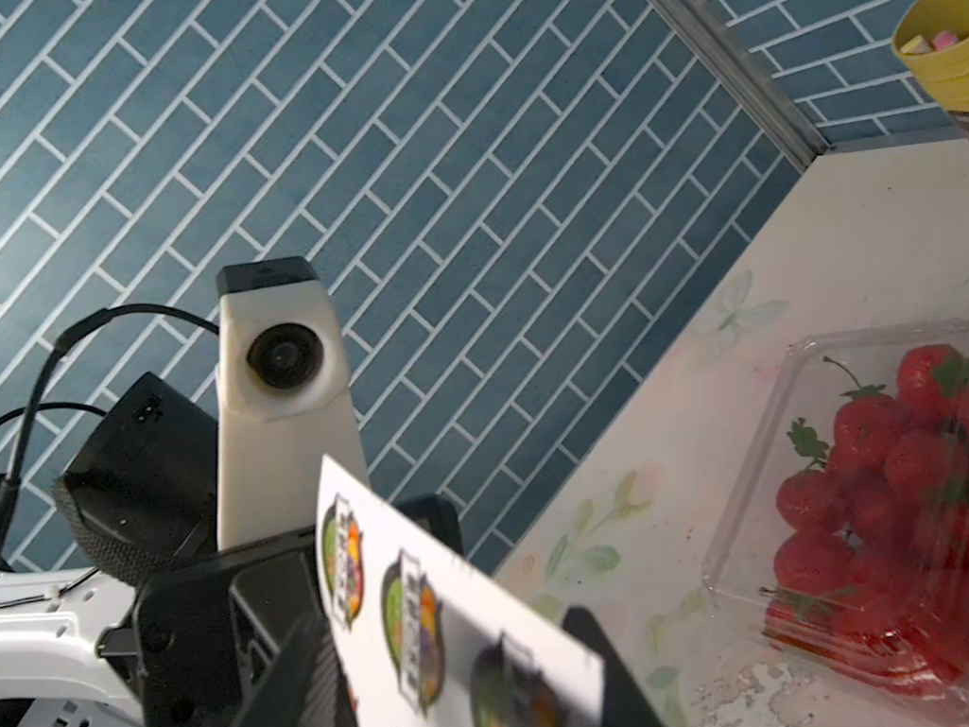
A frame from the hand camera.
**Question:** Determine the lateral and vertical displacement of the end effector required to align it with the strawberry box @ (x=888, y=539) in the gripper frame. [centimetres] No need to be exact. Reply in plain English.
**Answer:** Aligning the claw with the strawberry box @ (x=888, y=539) in the tool frame takes 25 cm to the right and 19 cm down.

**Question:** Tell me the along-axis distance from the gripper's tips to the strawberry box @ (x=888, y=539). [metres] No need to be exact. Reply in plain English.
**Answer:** In the pointing direction, the distance still to close between the jaws and the strawberry box @ (x=888, y=539) is 0.19 m.

